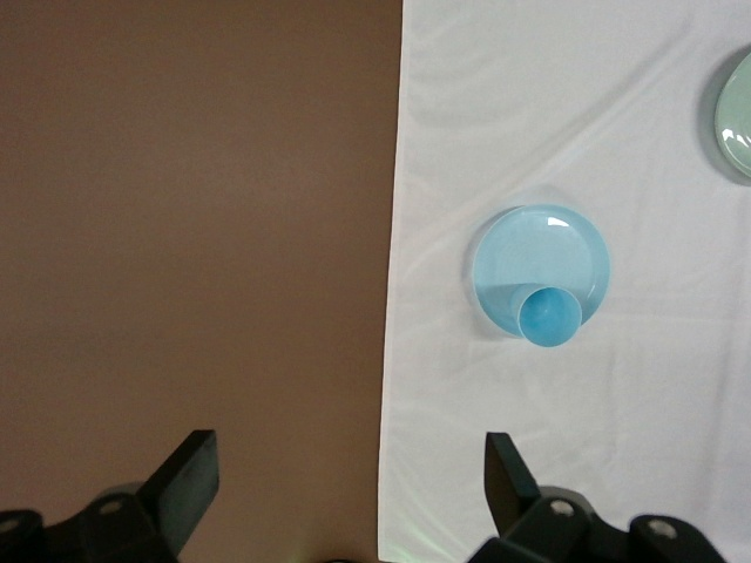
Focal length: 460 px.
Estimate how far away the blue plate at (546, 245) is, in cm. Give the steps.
True size ≈ 18.6 cm
Edge pixels: (473, 279), (607, 254)
Size in the image = √((607 - 473)² + (279 - 254)²) = 136 px
Depth = focal length × true size / size in the image = 460 × 18.6 / 136 = 62.9 cm
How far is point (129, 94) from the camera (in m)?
0.613
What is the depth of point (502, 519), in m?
0.127
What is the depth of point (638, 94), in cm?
59.4
